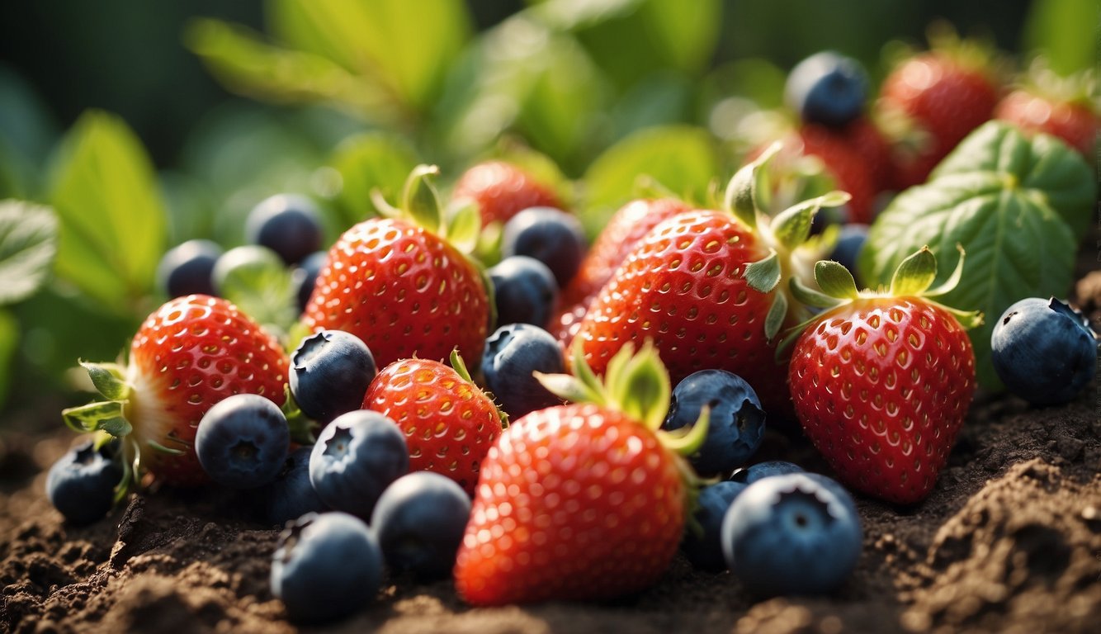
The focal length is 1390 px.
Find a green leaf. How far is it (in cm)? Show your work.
Position in the image: (989, 226)
Edges: (872, 283), (1084, 164)
Span in pixels = sqrt((1084 - 872)^2 + (283 - 164)^2) = 243 px
Actual span ≈ 3.7 cm
Depth = focal length * actual span / span in pixels = 1390 * 3.7 / 243 = 21.2 cm
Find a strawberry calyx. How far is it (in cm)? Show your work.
Position in the image: (777, 237)
Edges: (764, 151), (777, 333)
Span in pixels = sqrt((777 - 764)^2 + (333 - 151)^2) = 182 px
Actual span ≈ 2.5 cm
Depth = focal length * actual span / span in pixels = 1390 * 2.5 / 182 = 19.1 cm
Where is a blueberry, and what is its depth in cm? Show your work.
Position in the image: (791, 537)
Edges: (722, 538), (861, 533)
Span in pixels = sqrt((861 - 722)^2 + (538 - 533)^2) = 139 px
Actual span ≈ 1.6 cm
Depth = focal length * actual span / span in pixels = 1390 * 1.6 / 139 = 16.0 cm
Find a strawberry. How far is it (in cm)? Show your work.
Position in the image: (709, 289)
Edges: (590, 366), (846, 198)
Span in pixels = sqrt((846 - 590)^2 + (366 - 198)^2) = 306 px
Actual span ≈ 4.1 cm
Depth = focal length * actual span / span in pixels = 1390 * 4.1 / 306 = 18.6 cm
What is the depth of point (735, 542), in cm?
16.0
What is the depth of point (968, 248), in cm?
20.7
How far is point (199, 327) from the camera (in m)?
0.193
